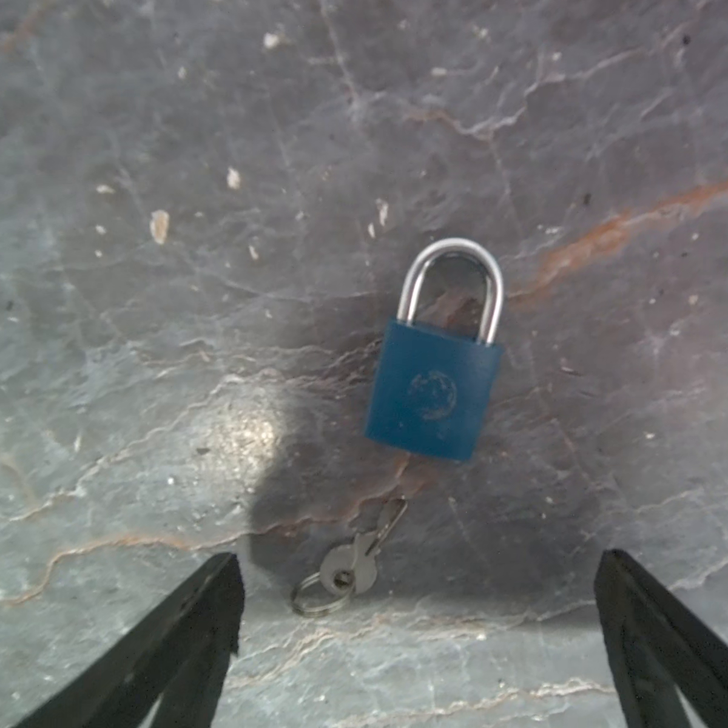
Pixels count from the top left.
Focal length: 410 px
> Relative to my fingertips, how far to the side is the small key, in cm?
left 1.6
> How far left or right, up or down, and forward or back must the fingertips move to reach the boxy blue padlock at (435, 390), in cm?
right 0.4, up 4.3 and forward 0.9
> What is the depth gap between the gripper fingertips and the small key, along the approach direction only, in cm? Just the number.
0.9
